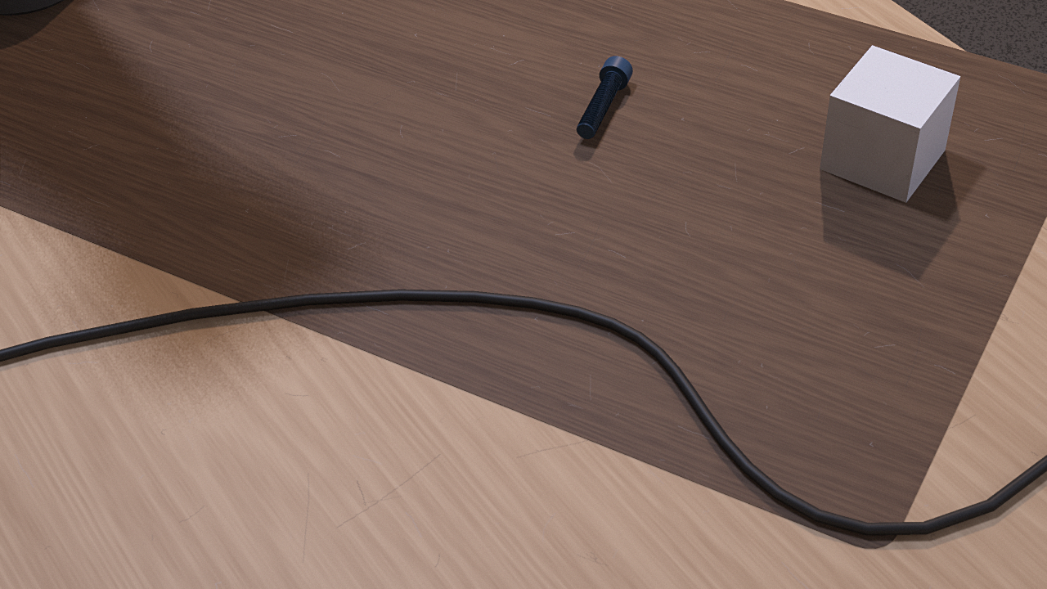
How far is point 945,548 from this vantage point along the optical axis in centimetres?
65.3

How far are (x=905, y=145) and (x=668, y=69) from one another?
149 mm

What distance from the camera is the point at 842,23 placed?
897mm

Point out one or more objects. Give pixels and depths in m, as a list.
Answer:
- block [888,123]: 0.771 m

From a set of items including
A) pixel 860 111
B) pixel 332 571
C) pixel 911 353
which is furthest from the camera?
pixel 860 111

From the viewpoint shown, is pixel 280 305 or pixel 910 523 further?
pixel 280 305

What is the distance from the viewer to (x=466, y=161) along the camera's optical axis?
822 mm

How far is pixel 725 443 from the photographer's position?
68.6 cm

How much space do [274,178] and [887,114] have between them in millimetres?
296

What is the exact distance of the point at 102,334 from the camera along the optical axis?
2.426ft

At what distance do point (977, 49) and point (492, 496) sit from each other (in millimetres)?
1641

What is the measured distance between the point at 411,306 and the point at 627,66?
18.9 cm

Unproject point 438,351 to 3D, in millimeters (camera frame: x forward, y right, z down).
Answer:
(733, -37, 25)

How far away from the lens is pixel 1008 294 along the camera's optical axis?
29.55 inches

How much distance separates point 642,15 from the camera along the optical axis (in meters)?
0.906

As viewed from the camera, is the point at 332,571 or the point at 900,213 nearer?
the point at 332,571

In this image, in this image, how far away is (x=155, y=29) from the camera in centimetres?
90.5

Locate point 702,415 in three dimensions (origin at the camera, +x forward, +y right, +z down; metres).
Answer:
(0.698, 0.075, 0.051)
